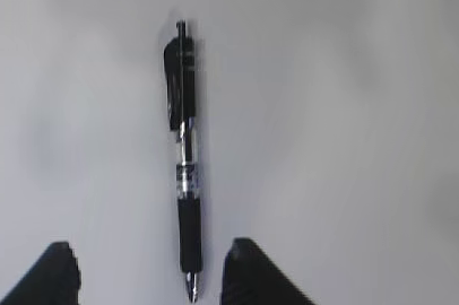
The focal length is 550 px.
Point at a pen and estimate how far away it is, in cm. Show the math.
Location: (180, 49)
Edges: (178, 23), (188, 295)
Size in pixels = sqrt((188 - 178)^2 + (295 - 23)^2) = 272 px
Real size: about 14.2 cm
Distance from the camera = focal length * real size / size in pixels = 550 * 14.2 / 272 = 28.7 cm
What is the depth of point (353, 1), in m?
0.287
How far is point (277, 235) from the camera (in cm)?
28.7
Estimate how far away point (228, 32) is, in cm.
29.3
